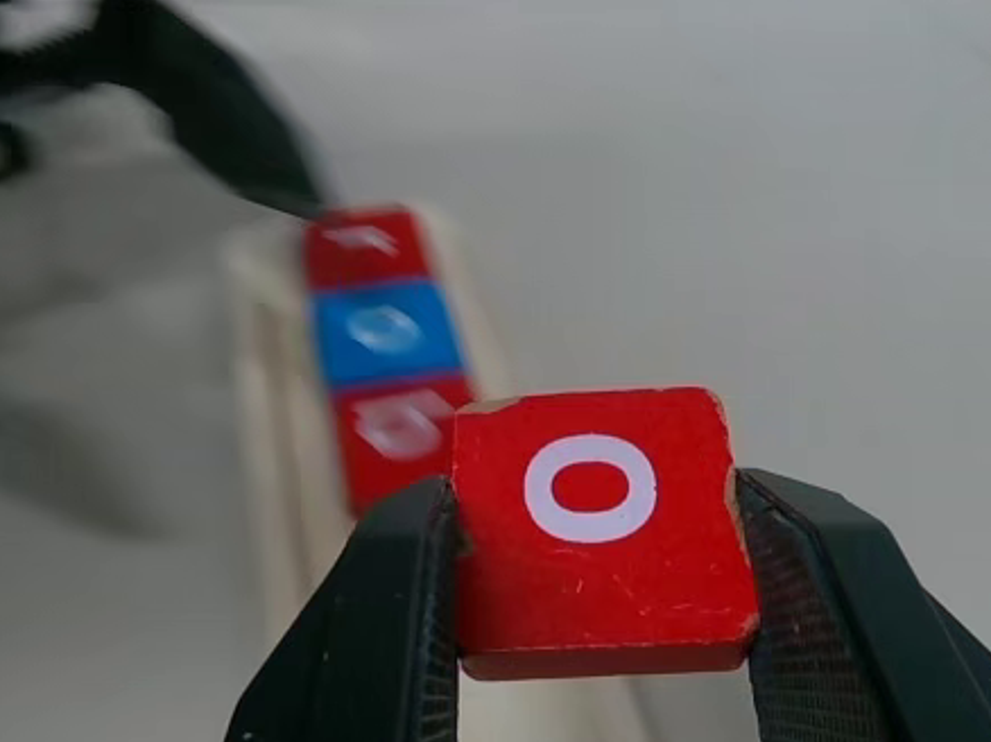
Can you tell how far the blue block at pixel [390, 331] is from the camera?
Estimated at 8.4 inches.
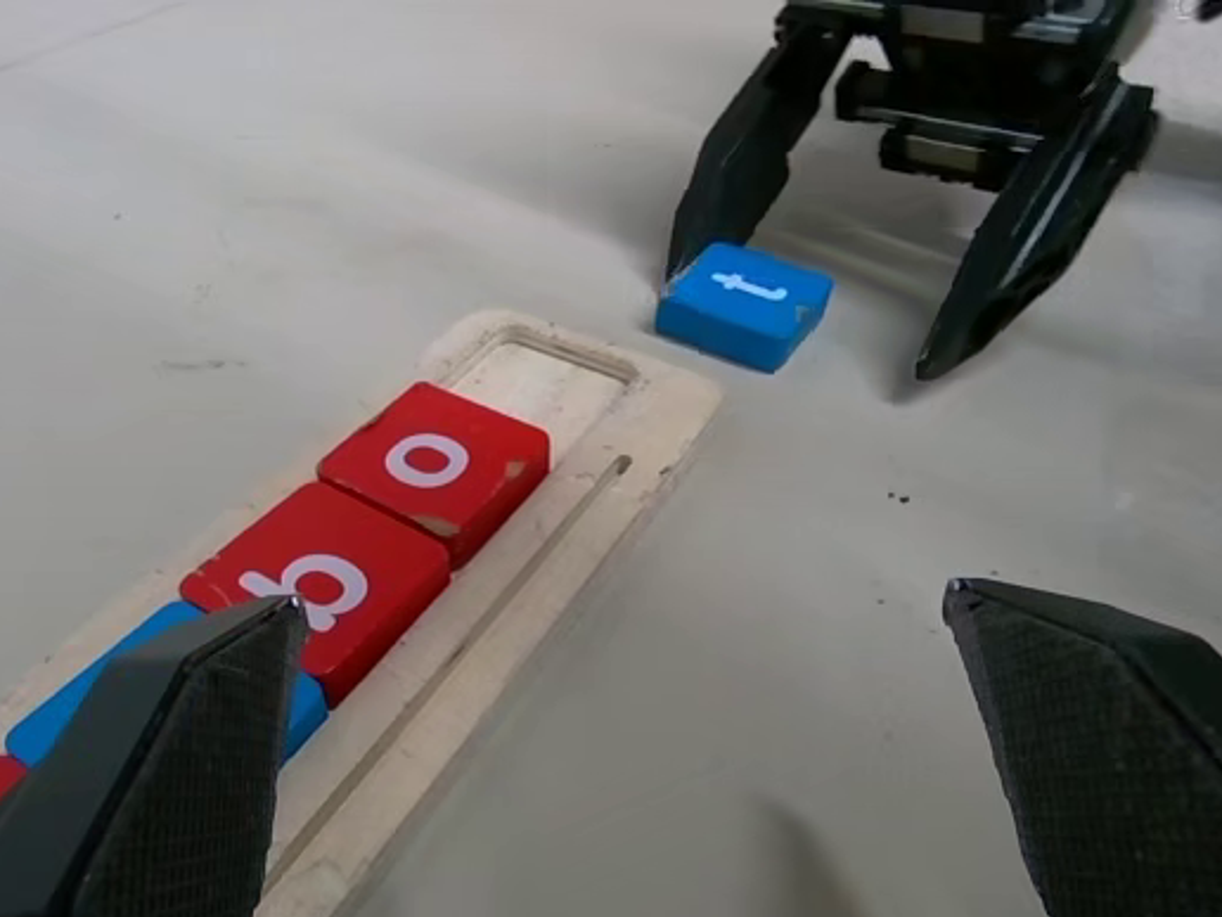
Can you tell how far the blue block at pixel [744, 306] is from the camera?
Estimated at 8.2 inches.
